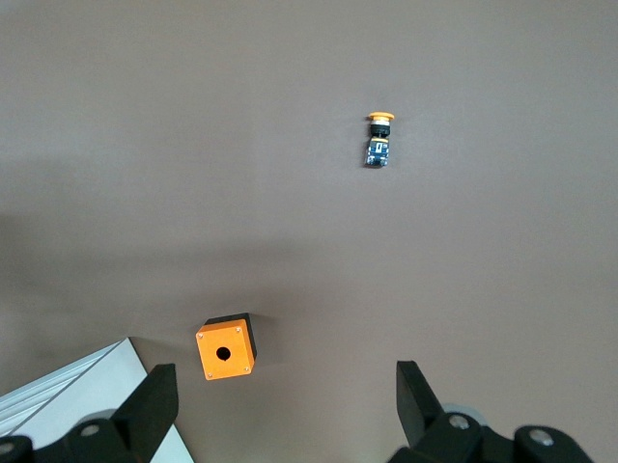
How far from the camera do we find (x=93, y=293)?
623mm

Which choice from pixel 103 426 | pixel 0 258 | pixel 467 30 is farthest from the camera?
pixel 0 258

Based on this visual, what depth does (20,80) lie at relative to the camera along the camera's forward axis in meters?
0.58

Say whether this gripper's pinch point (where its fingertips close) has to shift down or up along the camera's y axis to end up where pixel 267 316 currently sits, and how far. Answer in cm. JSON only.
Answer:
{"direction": "down", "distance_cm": 8.0}

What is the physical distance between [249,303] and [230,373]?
113 millimetres

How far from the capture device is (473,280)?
610mm

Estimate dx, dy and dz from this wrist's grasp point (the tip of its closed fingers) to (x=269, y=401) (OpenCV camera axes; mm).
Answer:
(-61, 232, 480)

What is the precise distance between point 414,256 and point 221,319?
0.33 meters

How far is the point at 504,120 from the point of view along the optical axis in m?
0.58

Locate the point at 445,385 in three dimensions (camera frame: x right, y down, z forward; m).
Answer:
(0.230, 0.261, 0.634)

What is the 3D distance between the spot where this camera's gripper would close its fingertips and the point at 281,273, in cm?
45.2

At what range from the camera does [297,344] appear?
0.63 metres

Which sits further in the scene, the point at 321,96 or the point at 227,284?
the point at 227,284

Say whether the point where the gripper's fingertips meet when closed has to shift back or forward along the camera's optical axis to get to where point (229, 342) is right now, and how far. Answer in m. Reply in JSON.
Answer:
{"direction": "forward", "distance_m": 0.400}

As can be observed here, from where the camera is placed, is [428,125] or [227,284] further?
[227,284]

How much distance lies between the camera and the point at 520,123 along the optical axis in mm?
577

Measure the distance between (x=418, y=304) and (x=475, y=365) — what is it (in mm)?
147

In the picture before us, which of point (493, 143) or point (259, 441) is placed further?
point (259, 441)

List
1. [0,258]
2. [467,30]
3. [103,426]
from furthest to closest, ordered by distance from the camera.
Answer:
[0,258]
[467,30]
[103,426]

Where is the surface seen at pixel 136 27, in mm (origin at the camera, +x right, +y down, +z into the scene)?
(-268, -317, 569)

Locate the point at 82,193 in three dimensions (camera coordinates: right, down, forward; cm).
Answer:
(-37.2, -6.5, 60.3)

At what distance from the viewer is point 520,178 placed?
0.59 m

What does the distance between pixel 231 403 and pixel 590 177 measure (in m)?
0.70

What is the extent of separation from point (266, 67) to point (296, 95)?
63 millimetres

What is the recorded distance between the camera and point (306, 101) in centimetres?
57.9

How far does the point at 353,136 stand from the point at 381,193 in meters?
0.10

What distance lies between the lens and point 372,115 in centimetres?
56.0
